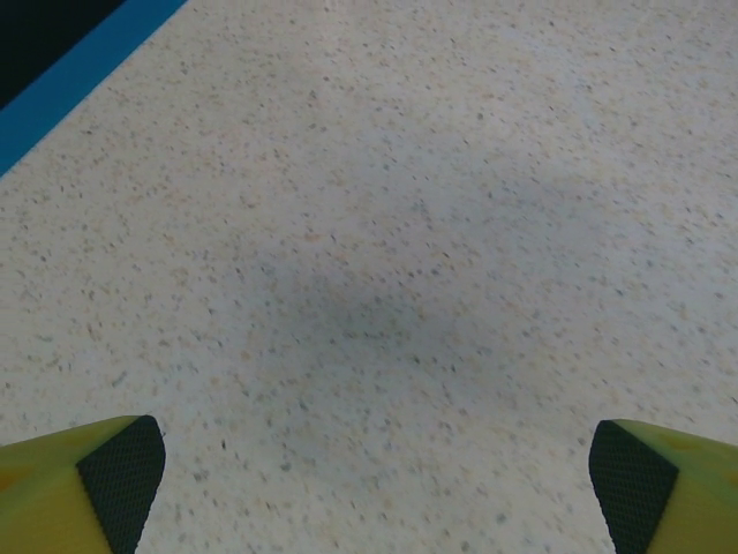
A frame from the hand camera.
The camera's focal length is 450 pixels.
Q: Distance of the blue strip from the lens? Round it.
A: 0.27 m
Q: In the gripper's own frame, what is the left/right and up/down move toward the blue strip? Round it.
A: left: 0.21 m; up: 0.04 m
